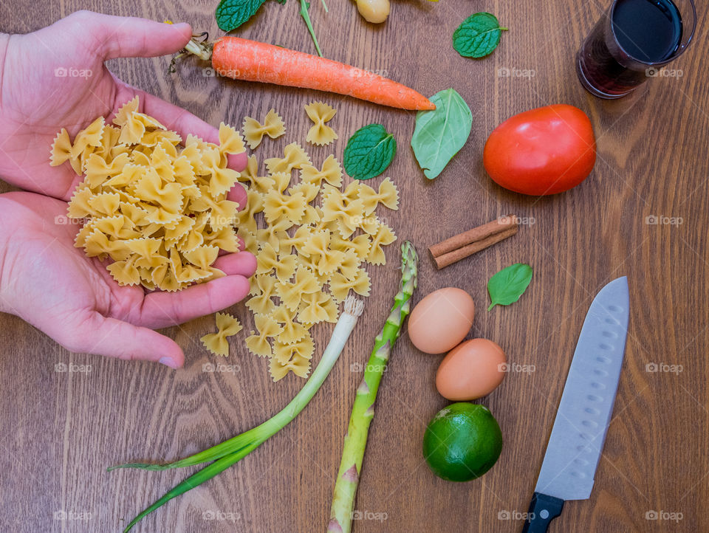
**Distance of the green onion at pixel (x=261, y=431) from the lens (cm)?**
It's about 51.5 centimetres away.

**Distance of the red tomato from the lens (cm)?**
It's about 48.4 centimetres away.

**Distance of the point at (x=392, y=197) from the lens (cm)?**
It's about 52.5 centimetres away.

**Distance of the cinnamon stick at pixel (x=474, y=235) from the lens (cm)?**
It's about 52.1 centimetres away.

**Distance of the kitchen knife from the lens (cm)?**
It's about 51.5 centimetres away.

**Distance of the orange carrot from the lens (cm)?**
It's about 51.7 centimetres away.

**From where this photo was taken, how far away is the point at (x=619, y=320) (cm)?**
Estimated at 52.2 centimetres.

